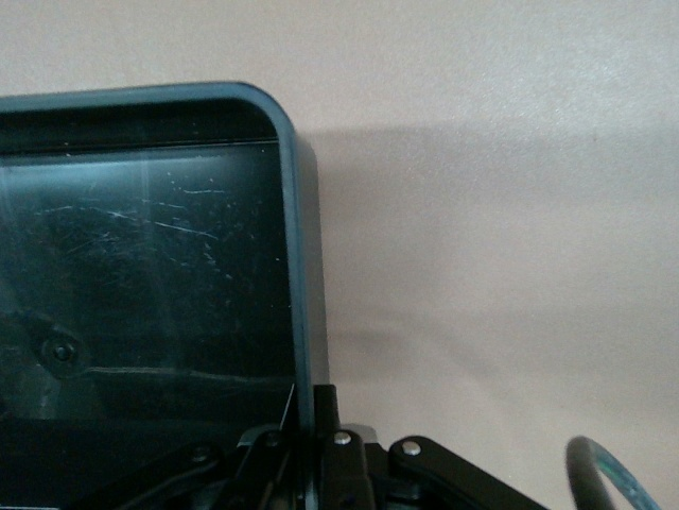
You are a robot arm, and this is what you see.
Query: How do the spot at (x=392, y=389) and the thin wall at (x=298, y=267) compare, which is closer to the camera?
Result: The thin wall at (x=298, y=267).
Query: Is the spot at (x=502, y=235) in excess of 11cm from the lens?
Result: Yes.
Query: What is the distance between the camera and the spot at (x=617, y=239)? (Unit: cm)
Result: 19.1cm.
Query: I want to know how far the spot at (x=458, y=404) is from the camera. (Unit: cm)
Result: 21.9cm.
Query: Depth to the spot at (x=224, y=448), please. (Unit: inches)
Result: 8.4in.
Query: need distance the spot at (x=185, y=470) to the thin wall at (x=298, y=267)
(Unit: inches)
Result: 2.3in.
